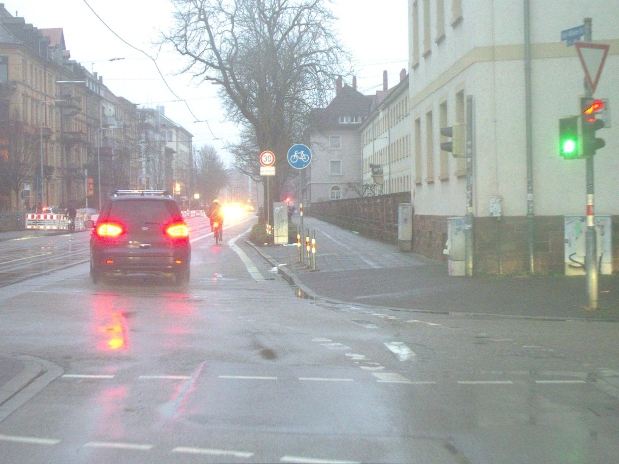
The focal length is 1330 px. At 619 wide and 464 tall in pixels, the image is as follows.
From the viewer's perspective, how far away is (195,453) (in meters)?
8.31

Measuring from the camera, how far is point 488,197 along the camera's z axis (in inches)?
944

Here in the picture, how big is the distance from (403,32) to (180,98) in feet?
68.0

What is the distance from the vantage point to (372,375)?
40.2 feet

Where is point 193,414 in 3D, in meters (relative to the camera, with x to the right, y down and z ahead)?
(-0.87, 1.35, 9.90)

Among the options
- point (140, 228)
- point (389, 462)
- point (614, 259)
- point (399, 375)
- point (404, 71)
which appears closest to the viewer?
point (389, 462)

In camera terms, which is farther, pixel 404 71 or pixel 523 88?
pixel 404 71

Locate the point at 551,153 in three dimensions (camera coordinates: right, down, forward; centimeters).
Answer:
(428, -139, 2350)

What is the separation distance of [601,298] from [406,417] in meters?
9.63

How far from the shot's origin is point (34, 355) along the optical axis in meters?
13.0

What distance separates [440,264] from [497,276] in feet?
17.7

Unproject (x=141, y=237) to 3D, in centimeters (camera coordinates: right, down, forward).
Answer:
(-304, 11, 2400)

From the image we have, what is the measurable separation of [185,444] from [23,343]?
6063mm

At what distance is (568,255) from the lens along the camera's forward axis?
2343 centimetres

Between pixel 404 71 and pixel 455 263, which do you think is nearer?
pixel 455 263

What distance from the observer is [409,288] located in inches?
923

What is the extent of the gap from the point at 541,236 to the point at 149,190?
24.8 feet

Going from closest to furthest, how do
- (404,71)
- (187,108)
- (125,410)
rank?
1. (125,410)
2. (404,71)
3. (187,108)

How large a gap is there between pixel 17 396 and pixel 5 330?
532cm

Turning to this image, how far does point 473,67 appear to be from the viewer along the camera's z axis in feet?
83.6

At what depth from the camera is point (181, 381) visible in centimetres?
1164

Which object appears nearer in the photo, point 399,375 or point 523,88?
point 399,375

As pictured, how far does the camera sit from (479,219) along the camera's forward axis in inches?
942
